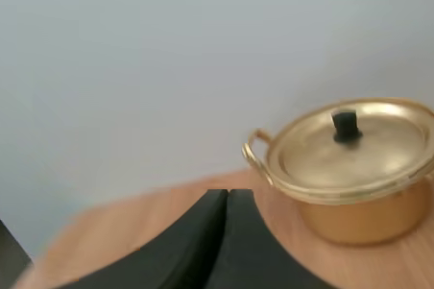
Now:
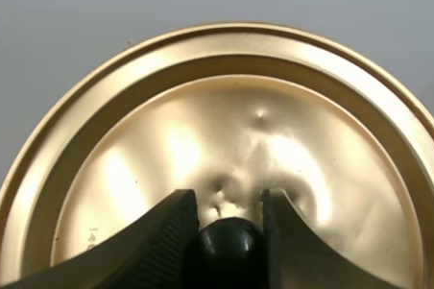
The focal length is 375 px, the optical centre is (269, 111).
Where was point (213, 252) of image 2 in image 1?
moved
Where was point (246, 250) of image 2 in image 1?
moved
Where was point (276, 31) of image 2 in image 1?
moved
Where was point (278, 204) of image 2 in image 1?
on the gripper
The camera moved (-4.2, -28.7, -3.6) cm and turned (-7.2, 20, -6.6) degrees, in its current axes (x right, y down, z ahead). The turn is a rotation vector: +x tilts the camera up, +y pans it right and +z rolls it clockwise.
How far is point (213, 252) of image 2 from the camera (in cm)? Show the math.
Match in image 1: it moved, so can't triangulate
Depth ≈ 11.0 cm
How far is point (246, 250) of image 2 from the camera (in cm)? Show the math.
Match in image 1: it moved, so can't triangulate
Depth ≈ 11.1 cm
